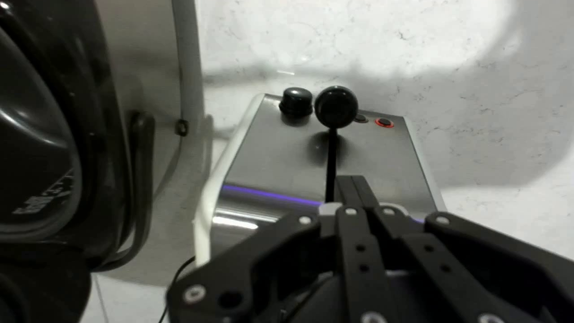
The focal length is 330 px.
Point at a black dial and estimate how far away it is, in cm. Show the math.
Position in the image: (296, 102)
Endpoints: (295, 87), (295, 119)
Size in pixels = 119 - 87 = 32 px
Physical size: about 2.6 cm
Distance from the camera = focal length * physical size / size in pixels = 330 * 2.6 / 32 = 26.8 cm
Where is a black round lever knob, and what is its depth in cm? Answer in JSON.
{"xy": [336, 106], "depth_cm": 23.2}
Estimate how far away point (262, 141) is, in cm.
23.9
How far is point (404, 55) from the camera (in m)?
0.30
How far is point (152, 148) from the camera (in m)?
0.24
